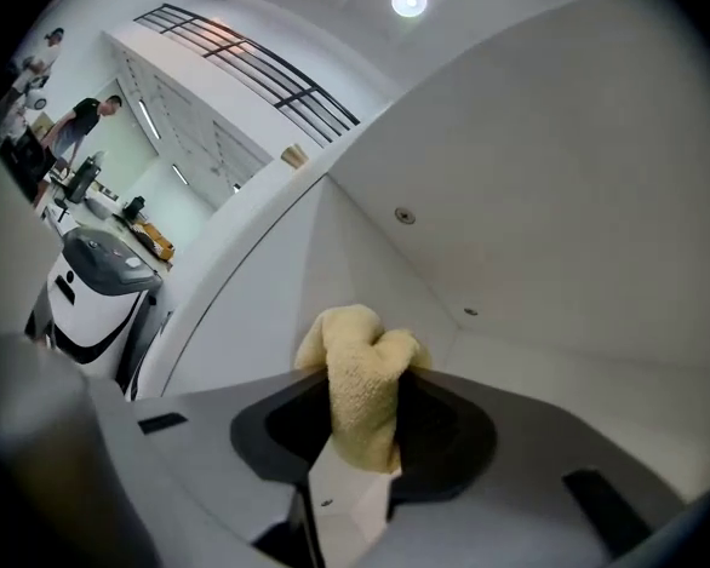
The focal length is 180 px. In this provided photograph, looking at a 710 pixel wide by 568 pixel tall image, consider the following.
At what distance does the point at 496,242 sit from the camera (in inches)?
3.27

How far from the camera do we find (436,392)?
0.06 metres

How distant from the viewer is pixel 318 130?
69.23 inches

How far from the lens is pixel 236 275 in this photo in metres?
0.10

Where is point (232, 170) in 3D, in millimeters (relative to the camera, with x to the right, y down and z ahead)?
(-1914, -1715, 2256)

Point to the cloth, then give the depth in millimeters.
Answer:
[360, 376], 71 millimeters

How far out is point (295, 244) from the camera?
11.3 cm

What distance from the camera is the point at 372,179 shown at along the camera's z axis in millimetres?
101

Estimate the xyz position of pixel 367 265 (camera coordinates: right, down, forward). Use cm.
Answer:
(1.0, -1.4, 14.0)

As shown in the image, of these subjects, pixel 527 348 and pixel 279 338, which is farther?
pixel 527 348

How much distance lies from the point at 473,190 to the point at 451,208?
0.67 inches

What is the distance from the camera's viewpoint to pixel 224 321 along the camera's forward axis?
0.308 feet

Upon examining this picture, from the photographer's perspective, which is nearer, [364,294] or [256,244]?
[256,244]

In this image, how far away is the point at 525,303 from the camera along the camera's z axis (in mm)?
104

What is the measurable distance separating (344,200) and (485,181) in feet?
0.31

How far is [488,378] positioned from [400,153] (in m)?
0.23

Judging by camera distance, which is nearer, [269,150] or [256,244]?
[256,244]
